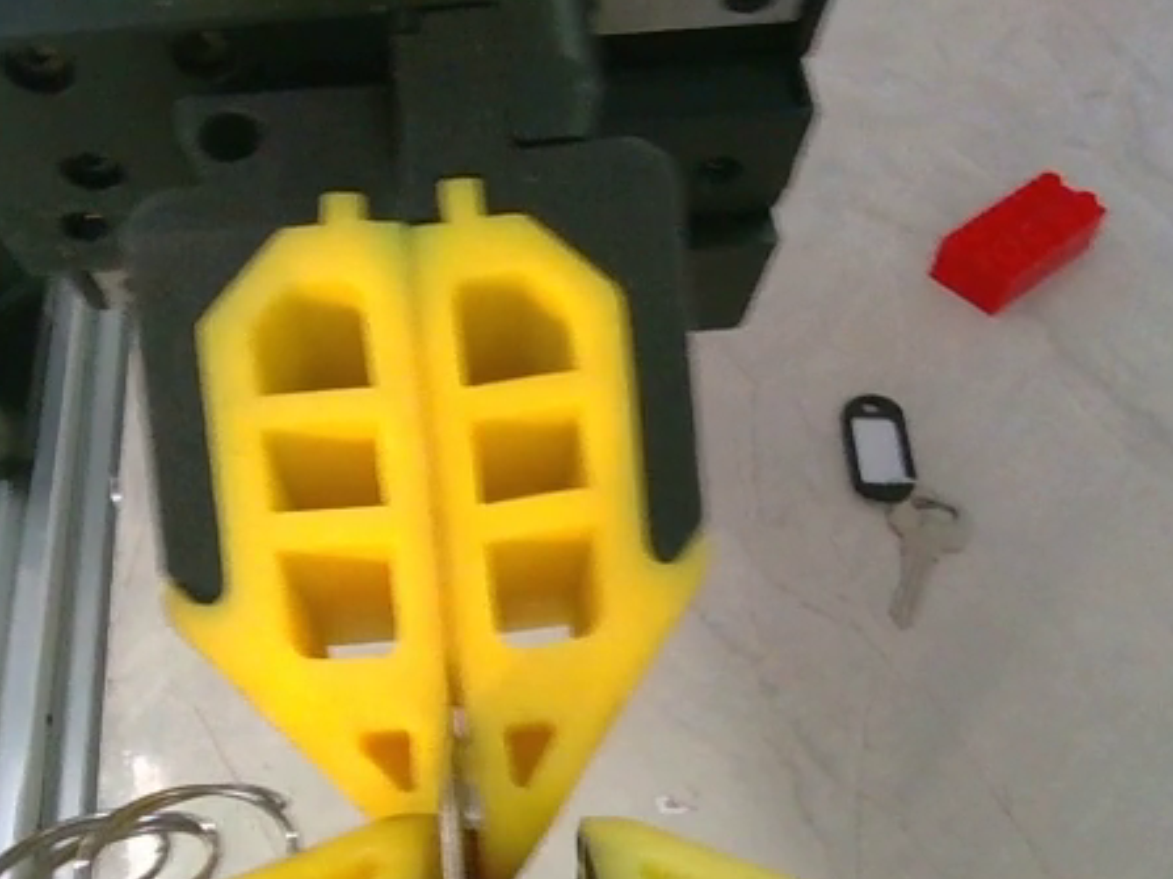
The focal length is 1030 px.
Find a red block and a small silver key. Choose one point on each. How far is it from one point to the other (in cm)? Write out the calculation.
Red block: at (993, 258), depth ≈ 38.9 cm
Small silver key: at (930, 526), depth ≈ 34.1 cm
Difference in the image plane ≈ 10.9 cm
Depth difference = 38.9 − 34.1 = 4.8 cm
Distance = √(difference in the image plane² + depth difference²) = √(10.9² + 4.8²) = 11.9 cm
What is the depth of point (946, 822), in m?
0.283
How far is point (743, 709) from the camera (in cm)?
30.7
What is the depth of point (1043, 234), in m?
0.394
